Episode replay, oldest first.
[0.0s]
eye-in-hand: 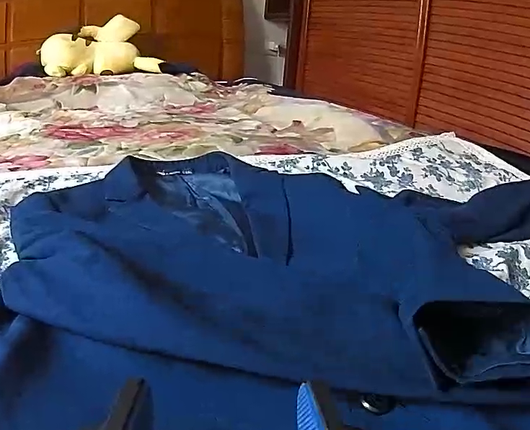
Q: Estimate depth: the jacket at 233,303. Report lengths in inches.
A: 12.6 in.
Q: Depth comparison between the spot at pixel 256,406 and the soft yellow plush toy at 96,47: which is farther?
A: The soft yellow plush toy at 96,47.
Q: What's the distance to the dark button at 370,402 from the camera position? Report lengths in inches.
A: 9.2 in.
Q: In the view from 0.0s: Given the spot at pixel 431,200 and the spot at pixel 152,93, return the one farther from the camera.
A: The spot at pixel 152,93.
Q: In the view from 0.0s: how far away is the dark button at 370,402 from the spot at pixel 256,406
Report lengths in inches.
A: 2.6 in.
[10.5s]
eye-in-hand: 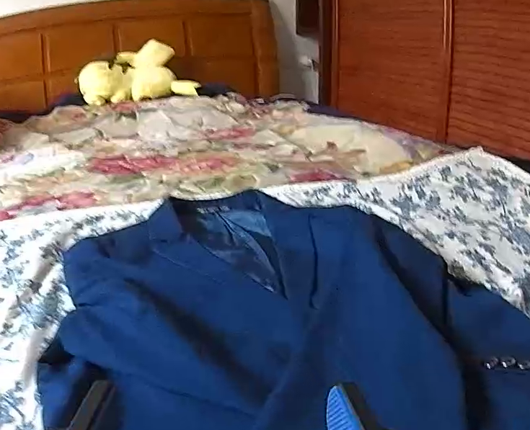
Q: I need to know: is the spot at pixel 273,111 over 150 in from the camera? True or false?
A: False.
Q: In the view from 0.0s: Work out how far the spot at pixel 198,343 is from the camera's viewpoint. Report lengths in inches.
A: 10.0 in.
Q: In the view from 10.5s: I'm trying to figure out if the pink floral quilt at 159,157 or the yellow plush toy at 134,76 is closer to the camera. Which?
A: The pink floral quilt.
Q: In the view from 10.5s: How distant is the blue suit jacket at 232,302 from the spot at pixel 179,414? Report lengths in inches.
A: 6.1 in.
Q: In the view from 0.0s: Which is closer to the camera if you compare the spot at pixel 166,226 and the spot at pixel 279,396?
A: The spot at pixel 279,396.
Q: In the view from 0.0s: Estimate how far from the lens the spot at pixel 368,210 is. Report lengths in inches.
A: 19.8 in.
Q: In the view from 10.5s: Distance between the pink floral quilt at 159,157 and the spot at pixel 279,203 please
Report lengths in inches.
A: 22.0 in.
